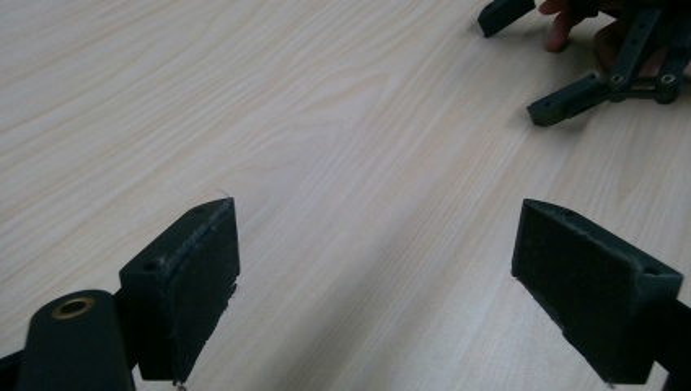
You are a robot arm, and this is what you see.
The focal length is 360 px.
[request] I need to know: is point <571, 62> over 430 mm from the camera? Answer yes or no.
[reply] No
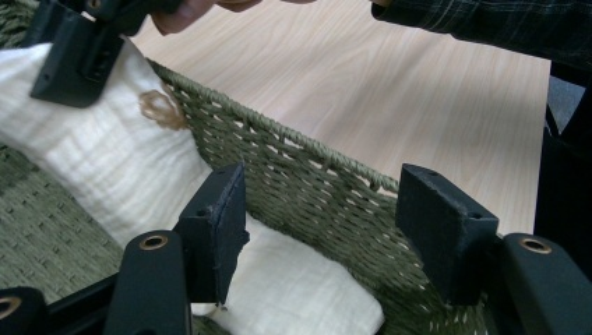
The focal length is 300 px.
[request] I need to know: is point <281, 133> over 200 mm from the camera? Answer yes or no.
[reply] No
